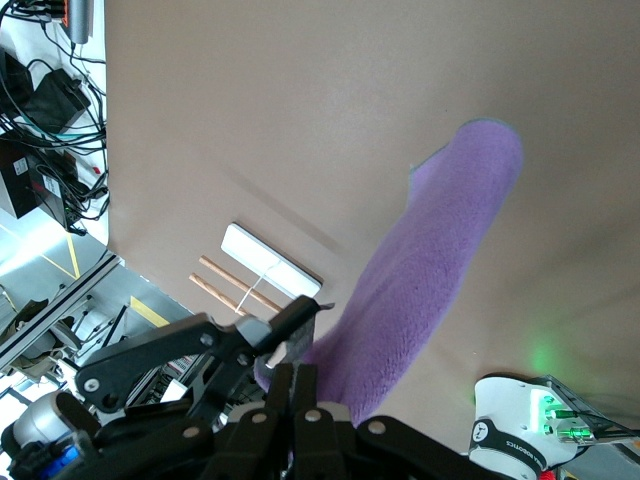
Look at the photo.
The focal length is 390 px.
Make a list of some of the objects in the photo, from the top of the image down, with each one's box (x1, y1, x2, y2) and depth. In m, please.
1. black power adapter: [24, 69, 91, 134]; 0.862 m
2. wooden stick: [199, 255, 282, 313]; 0.825 m
3. wooden stick: [189, 273, 248, 316]; 0.852 m

